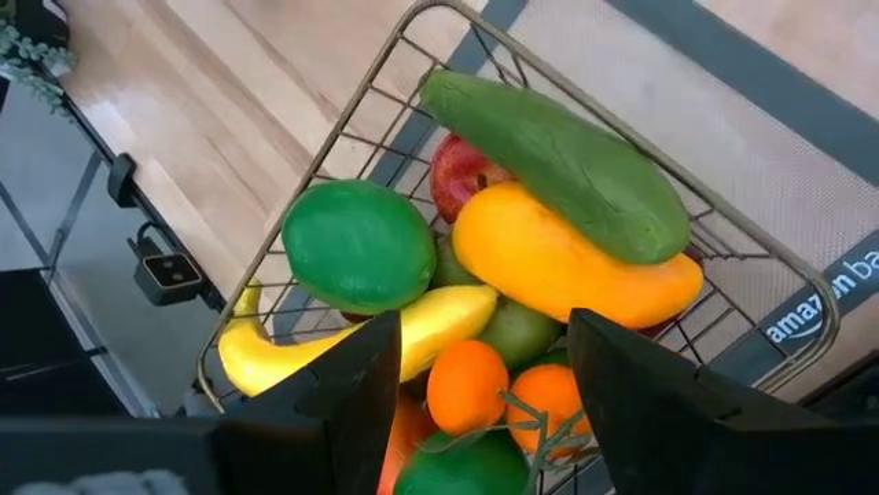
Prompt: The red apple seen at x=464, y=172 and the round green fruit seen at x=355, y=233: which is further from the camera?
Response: The red apple

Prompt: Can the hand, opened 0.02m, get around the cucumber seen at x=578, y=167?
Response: No

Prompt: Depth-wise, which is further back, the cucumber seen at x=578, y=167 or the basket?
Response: The basket

